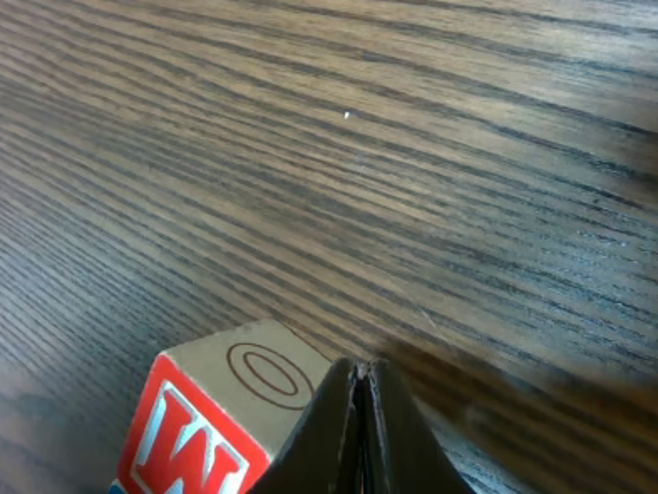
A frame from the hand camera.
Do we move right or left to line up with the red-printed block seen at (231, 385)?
Left, as far as I can tell.
